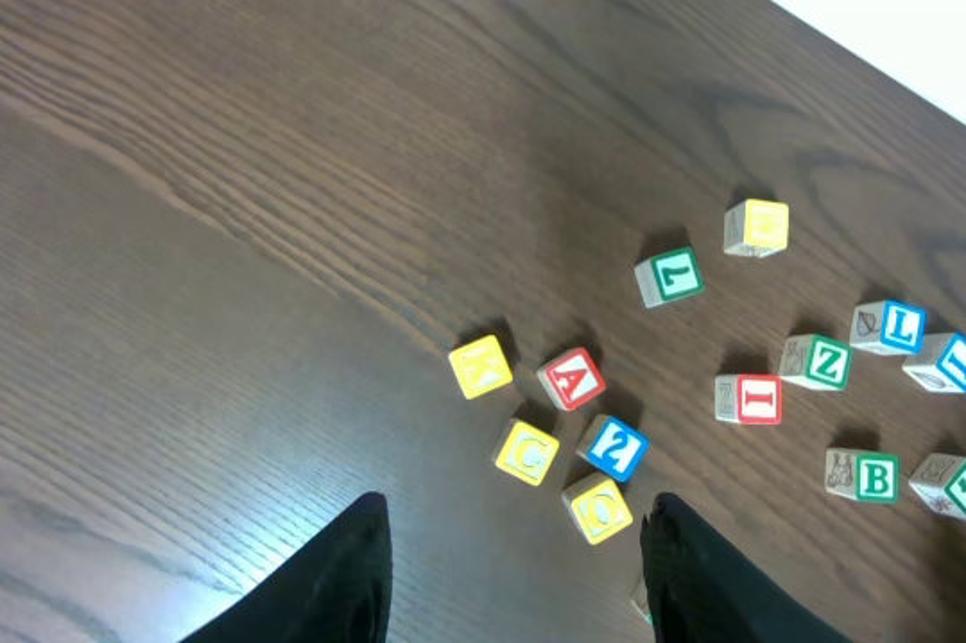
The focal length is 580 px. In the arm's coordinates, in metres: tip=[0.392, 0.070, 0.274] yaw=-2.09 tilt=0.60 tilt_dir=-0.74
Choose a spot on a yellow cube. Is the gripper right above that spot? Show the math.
Yellow cube: at (479, 364)
Spot straight below the gripper: (445, 427)
Error right in the image ≈ 0.018 m
Error up in the image ≈ 0.039 m
Image right, in the arm's axes = (cos(yaw), sin(yaw)) = (cos(-2.09), sin(-2.09)) = (-0.496, -0.868)
Image up, in the arm's axes = (-sin(yaw), cos(yaw)) = (0.868, -0.496)
Move = error right × image right + error up × image up = 0.018 × (-0.496, -0.868) + 0.039 × (0.868, -0.496) = (0.025, -0.035) m
Target = tip + move = (0.392, 0.070) + (0.025, -0.035) = (0.417, 0.035) m
Length of the move = √(0.025² + (-0.035)²) = 0.043 m
Lined up (within 0.02 m)? 0.043 ≥ 0.02, so no
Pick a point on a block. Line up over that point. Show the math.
Block: at (945, 368)
Spot straight below the gripper: (445, 427)
Error right in the image ≈ 0.330 m
Error up in the image ≈ 0.042 m
Image right, in the arm's axes = (cos(yaw), sin(yaw)) = (cos(-2.09), sin(-2.09)) = (-0.496, -0.868)
Image up, in the arm's axes = (-sin(yaw), cos(yaw)) = (0.868, -0.496)
Move = error right × image right + error up × image up = 0.330 × (-0.496, -0.868) + 0.042 × (0.868, -0.496) = (-0.127, -0.307) m
Target = tip + move = (0.392, 0.070) + (-0.127, -0.307) = (0.265, -0.237) m
Length of the move = √((-0.127)² + (-0.307)²) = 0.332 m
Lined up already (within 0.02 m)? 0.332 ≥ 0.02, so no
